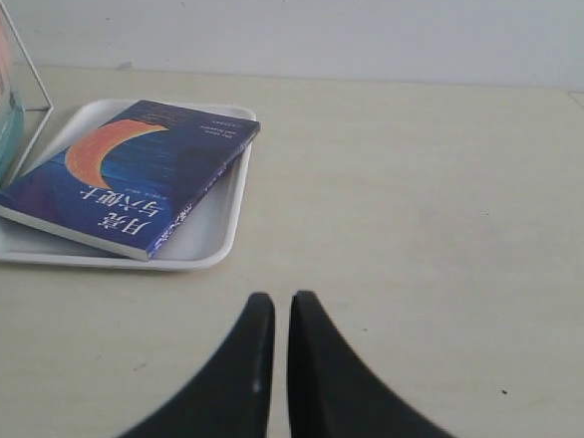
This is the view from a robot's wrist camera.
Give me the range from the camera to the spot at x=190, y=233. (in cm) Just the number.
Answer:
39.8
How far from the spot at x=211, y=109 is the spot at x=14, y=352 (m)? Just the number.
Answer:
0.337
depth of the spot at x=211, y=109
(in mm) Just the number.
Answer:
560
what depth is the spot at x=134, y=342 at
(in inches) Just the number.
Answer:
12.4
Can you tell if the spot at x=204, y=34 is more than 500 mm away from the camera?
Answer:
yep
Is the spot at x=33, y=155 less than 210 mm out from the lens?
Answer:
nope
